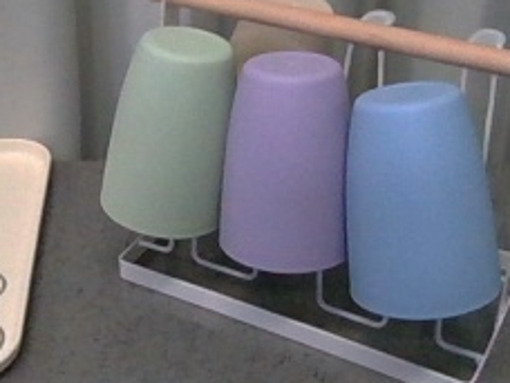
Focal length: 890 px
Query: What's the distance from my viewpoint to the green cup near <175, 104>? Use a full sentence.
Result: The camera sees the green cup near <175, 104> at a depth of 485 millimetres.
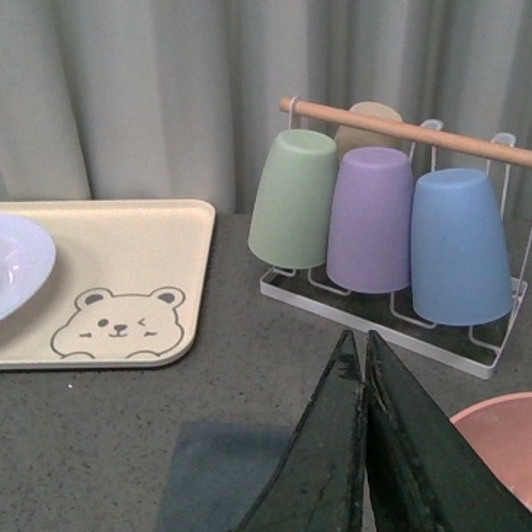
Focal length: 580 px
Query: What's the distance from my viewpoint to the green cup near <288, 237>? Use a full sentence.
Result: The camera sees the green cup near <288, 237> at a depth of 498 millimetres.
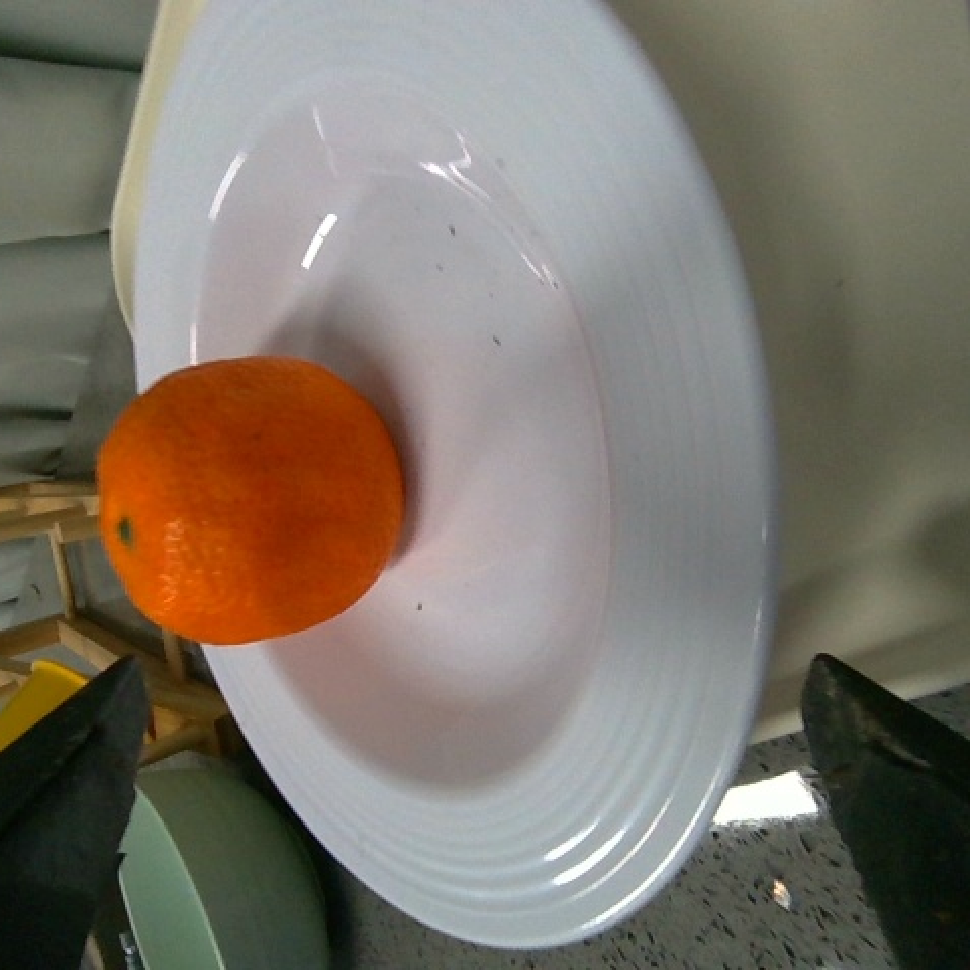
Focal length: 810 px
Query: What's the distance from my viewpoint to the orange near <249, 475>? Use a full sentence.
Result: The camera sees the orange near <249, 475> at a depth of 182 millimetres.
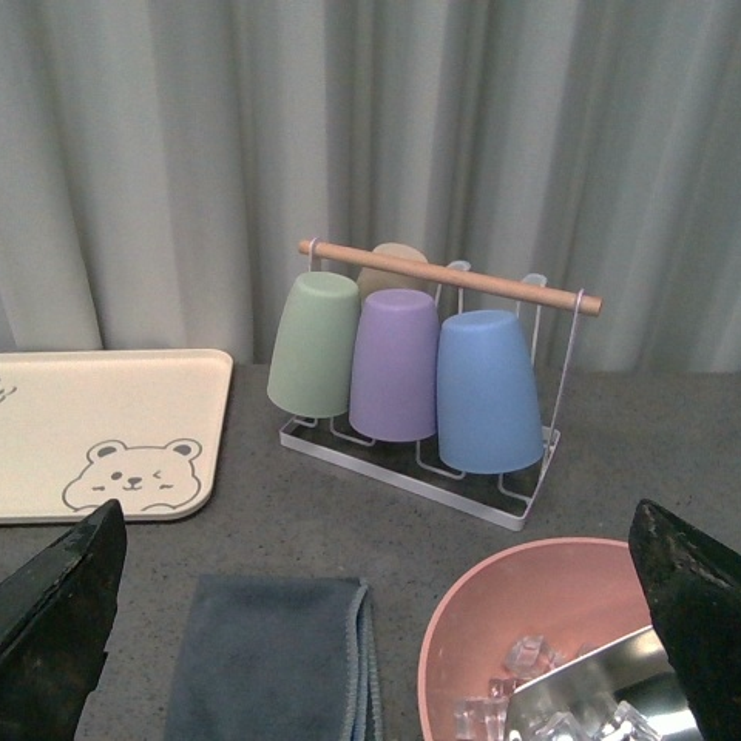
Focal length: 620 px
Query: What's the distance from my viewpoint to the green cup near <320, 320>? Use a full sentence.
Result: The camera sees the green cup near <320, 320> at a depth of 484 millimetres.
